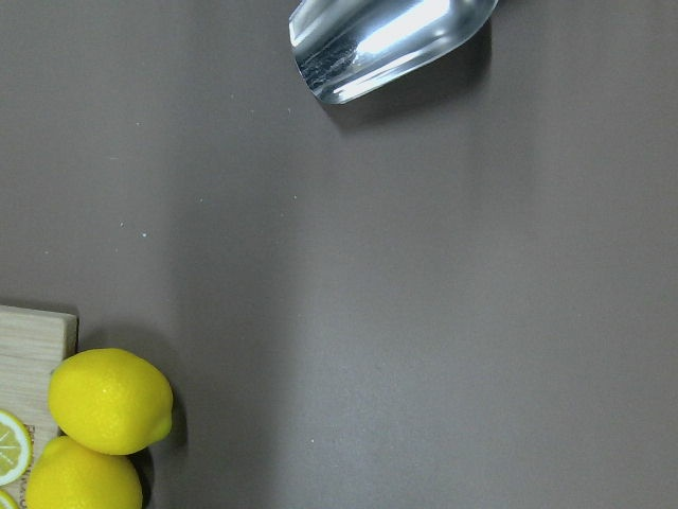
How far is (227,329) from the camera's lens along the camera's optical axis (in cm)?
37.1

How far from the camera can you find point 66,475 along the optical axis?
32.2cm

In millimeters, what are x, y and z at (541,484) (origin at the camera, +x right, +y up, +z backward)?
(146, -168, -355)

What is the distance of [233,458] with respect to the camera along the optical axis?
14.76 inches

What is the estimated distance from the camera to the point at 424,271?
14.02 inches

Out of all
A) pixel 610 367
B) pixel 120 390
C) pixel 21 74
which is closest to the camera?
pixel 120 390

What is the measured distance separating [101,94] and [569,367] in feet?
1.315

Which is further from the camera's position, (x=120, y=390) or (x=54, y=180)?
(x=54, y=180)

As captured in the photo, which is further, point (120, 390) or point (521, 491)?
point (521, 491)

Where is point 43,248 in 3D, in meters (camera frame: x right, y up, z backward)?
(-0.231, 0.003, -0.381)

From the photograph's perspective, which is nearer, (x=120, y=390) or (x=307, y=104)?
(x=120, y=390)

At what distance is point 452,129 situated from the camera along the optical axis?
1.148ft

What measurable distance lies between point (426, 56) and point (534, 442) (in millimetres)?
280

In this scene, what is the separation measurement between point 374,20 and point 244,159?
133mm

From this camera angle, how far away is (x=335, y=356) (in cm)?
36.5

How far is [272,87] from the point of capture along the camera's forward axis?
14.18 inches

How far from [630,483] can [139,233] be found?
0.405 metres

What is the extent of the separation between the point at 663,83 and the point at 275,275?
30.4 cm

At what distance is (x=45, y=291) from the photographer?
382 mm

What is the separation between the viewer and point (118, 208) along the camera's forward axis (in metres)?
0.374

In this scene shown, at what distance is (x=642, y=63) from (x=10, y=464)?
0.545 m

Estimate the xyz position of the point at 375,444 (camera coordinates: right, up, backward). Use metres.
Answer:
(0.026, -0.143, -0.365)

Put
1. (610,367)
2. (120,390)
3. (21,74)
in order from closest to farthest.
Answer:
(120,390) < (610,367) < (21,74)
